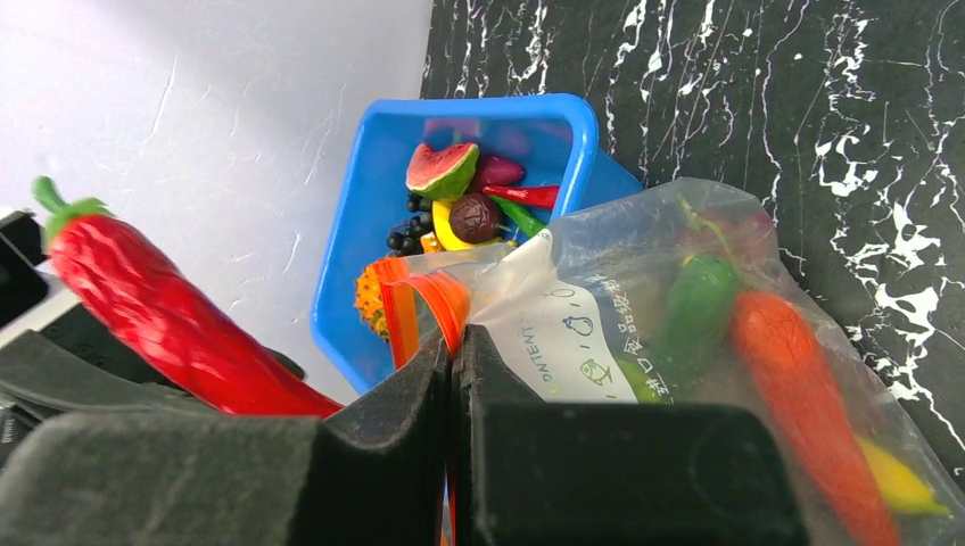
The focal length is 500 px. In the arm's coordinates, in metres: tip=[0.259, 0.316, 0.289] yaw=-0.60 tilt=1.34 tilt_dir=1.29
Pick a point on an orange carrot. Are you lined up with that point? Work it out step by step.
Orange carrot: pixel (852, 495)
Where the gripper would land if lowered vertically: (532, 344)
Offset right in the picture ~ 0.024 m
Offset up in the picture ~ -0.062 m
Picture right, in the arm's axes = (cos(yaw), sin(yaw)) = (cos(-0.60), sin(-0.60)) = (0.825, -0.565)
Picture up, in the arm's axes = (-sin(yaw), cos(yaw)) = (0.565, 0.825)
Move = offset right * picture right + offset up * picture up = 0.024 * (0.825, -0.565) + (-0.062) * (0.565, 0.825) = (-0.015, -0.065) m
Target = tip + move = (0.259, 0.316) + (-0.015, -0.065) = (0.244, 0.251) m
Length of the move = sqrt((-0.015)**2 + (-0.065)**2) = 0.067 m
Lined up (within 0.02 m)? 0.067 >= 0.02, so no
